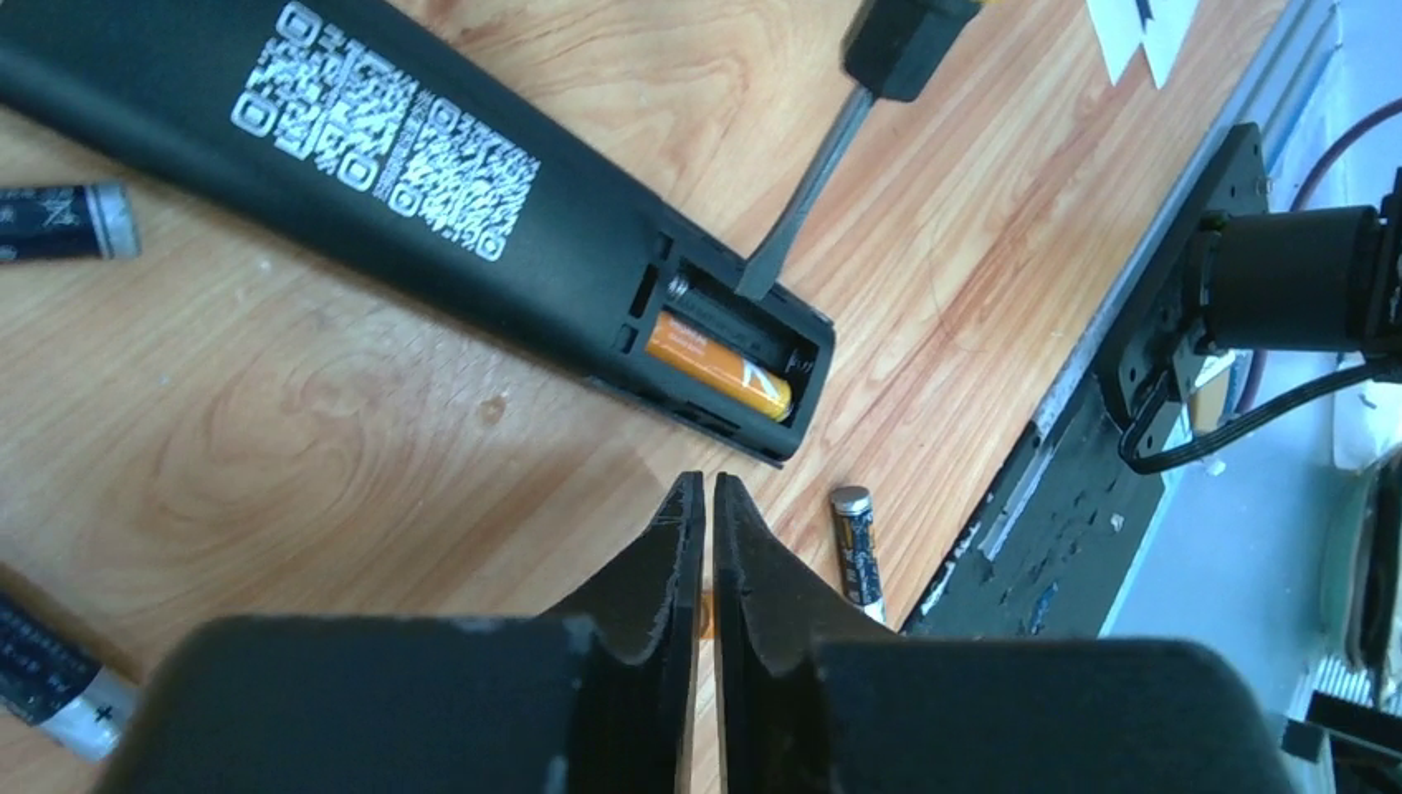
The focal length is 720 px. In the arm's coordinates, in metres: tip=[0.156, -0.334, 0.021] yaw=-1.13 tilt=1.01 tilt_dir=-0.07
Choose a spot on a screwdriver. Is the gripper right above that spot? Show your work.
Screwdriver: at (903, 33)
Where the gripper would land: (664, 477)
Error right in the picture: about -0.016 m (measured parallel to the ground, though from here the point appears right of the landing spot)
Error up in the picture: about 0.067 m
Picture right, in the arm's axes = (cos(yaw), sin(yaw)) = (cos(-1.13), sin(-1.13)) = (0.427, -0.904)
Picture up, in the arm's axes = (-sin(yaw), cos(yaw)) = (0.904, 0.427)
Move = error right * picture right + error up * picture up = -0.016 * (0.427, -0.904) + 0.067 * (0.904, 0.427) = (0.054, 0.043) m
New position = tip + move = (0.156, -0.334) + (0.054, 0.043) = (0.210, -0.291) m
Length of the move = sqrt(0.054^2 + 0.043^2) = 0.069 m
Lined up (within 0.02 m)? 0.069 >= 0.02, so no
